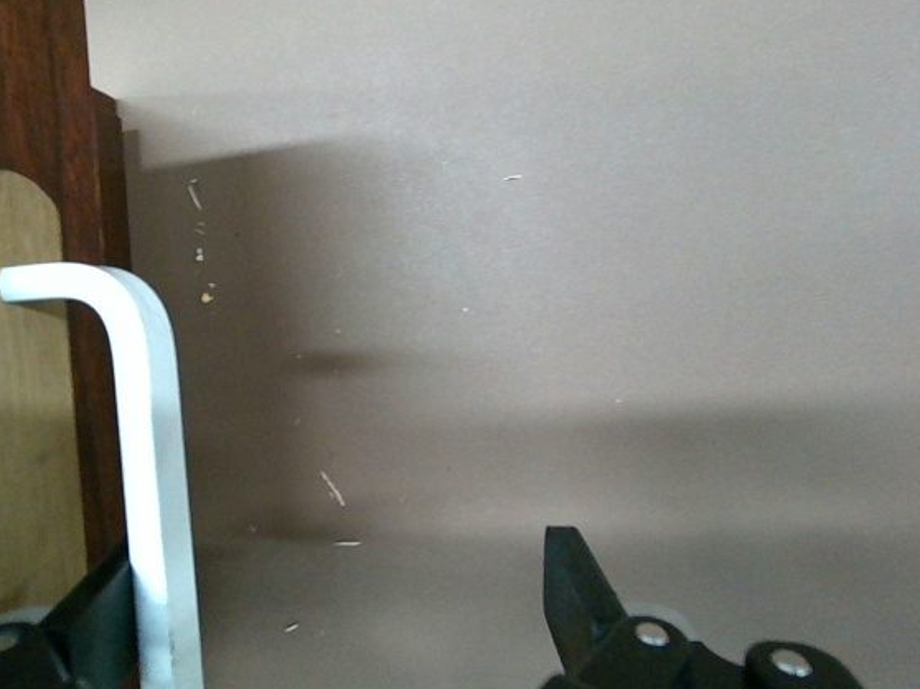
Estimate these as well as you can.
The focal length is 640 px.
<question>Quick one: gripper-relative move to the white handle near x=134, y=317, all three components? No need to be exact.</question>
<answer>Left: 0.04m, then up: 0.06m, then back: 0.03m.</answer>
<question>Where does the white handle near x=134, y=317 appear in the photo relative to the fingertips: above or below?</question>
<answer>Above.</answer>
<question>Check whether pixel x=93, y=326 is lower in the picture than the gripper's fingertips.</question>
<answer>No.</answer>
